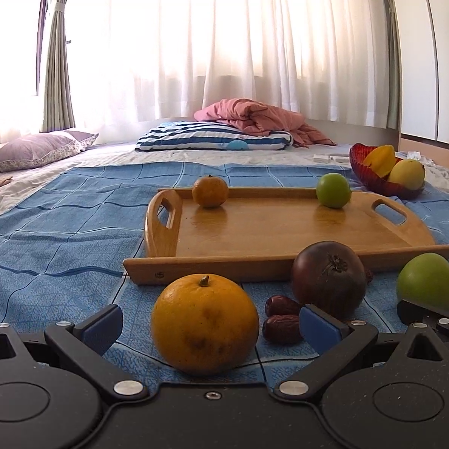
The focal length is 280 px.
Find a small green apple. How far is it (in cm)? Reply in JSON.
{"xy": [333, 190], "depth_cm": 42.0}
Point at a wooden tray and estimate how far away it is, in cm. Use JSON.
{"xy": [275, 236], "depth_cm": 34.0}
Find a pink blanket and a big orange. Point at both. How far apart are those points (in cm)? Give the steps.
Pink blanket: pixel (252, 117), depth ≈ 118.9 cm
Big orange: pixel (205, 324), depth ≈ 14.3 cm
Offset across the image ≈ 61.7 cm
Depth offset = 118.9 - 14.3 = 104.6 cm
Distance = √(offset across the image² + depth offset²) = √(61.7² + 104.6²) = 121.4 cm
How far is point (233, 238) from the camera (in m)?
0.334
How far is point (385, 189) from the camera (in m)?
0.551
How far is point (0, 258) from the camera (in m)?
0.291
